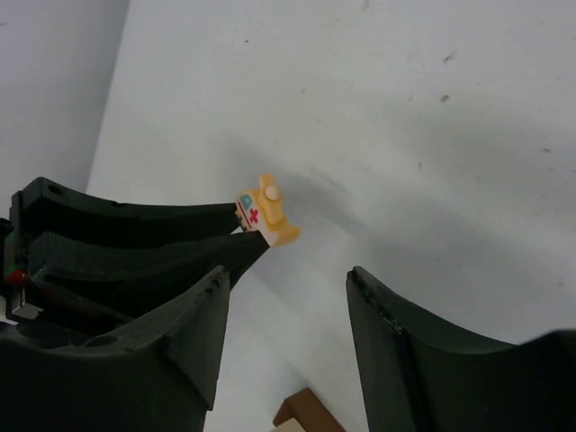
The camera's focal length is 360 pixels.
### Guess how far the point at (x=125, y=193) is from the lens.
roughly 0.559 m

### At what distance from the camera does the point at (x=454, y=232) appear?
roughly 0.230 m

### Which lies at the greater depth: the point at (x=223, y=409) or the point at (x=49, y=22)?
the point at (x=49, y=22)

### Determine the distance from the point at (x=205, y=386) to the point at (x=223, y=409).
roughly 0.319 m

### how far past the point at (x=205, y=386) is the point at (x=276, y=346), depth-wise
roughly 0.224 m

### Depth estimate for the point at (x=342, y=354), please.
roughly 0.283 m

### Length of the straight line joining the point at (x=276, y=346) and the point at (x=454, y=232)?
roughly 0.192 m

